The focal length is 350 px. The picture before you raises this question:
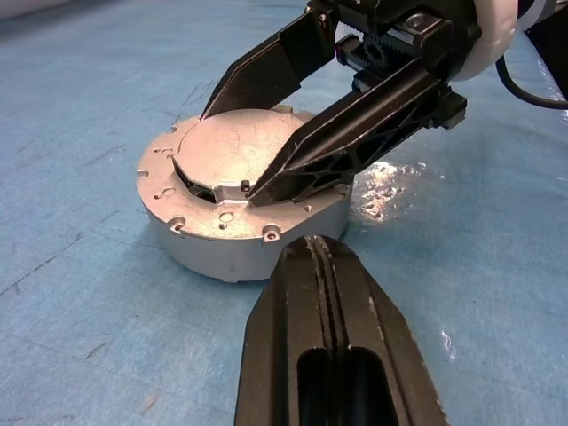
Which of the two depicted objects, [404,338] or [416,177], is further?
[416,177]

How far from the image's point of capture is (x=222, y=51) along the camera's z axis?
365mm

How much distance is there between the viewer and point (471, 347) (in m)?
0.121

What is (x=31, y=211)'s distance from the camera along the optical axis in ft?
0.595

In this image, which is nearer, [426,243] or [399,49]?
[399,49]

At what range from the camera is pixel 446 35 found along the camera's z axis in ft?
0.371

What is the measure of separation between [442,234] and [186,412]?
128mm

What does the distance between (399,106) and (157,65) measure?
11.73 inches

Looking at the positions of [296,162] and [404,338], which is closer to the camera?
[404,338]

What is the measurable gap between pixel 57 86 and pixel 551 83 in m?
0.424

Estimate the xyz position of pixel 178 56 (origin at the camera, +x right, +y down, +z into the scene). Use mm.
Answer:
(-109, -165, 358)

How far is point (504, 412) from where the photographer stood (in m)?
0.106

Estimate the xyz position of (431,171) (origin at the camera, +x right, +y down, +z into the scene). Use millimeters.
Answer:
(84, -25, 199)

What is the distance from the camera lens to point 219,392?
11.3cm

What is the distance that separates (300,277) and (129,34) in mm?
463

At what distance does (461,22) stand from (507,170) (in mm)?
114

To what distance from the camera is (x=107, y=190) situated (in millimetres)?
193

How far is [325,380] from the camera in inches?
2.46

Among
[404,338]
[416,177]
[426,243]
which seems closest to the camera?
[404,338]

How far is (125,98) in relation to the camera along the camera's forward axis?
28.3 cm

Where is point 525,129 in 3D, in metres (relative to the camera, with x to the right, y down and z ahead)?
(0.162, -0.059, 0.232)

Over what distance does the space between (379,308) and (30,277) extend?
0.152 meters

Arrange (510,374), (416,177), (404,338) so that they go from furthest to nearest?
(416,177)
(510,374)
(404,338)
